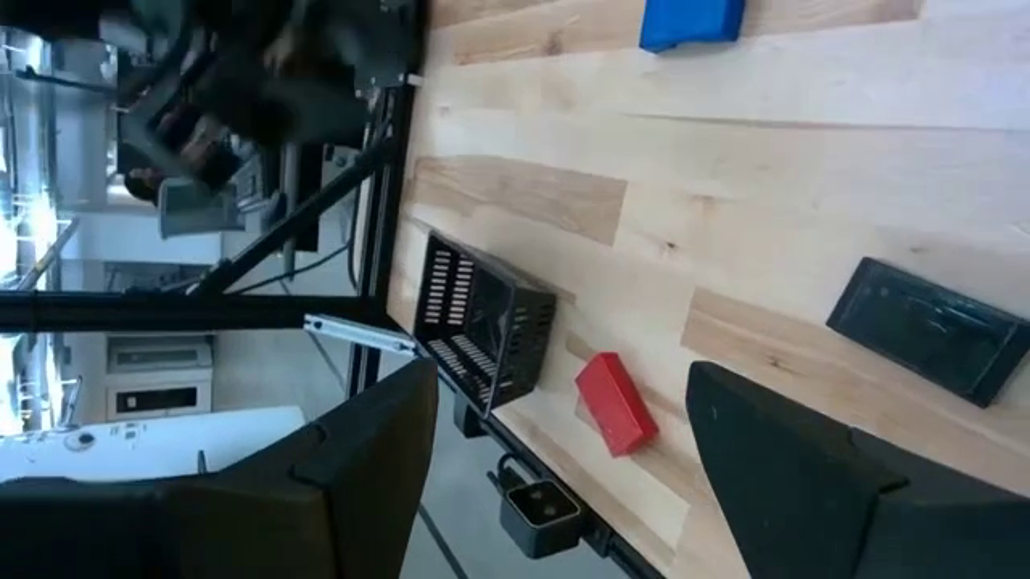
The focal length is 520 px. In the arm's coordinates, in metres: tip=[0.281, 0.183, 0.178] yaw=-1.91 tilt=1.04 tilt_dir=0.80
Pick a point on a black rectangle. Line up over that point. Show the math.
Black rectangle: at (932, 328)
Where the gripper would land: (920, 343)
Error right in the image ≈ 0.004 m
Error up in the image ≈ 0.006 m
Image right, in the arm's axes = (cos(yaw), sin(yaw)) = (cos(-1.91), sin(-1.91)) = (-0.333, -0.943)
Image up, in the arm's axes = (-sin(yaw), cos(yaw)) = (0.943, -0.333)
Move = error right * image right + error up * image up = 0.004 * (-0.333, -0.943) + 0.006 * (0.943, -0.333) = (0.004, -0.006) m
New position = tip + move = (0.281, 0.183) + (0.004, -0.006) = (0.285, 0.177) m
Distance to move = sqrt(0.004^2 + (-0.006)^2) = 0.007 m
Already lined up (within 0.02 m)? 0.007 < 0.02, so yes
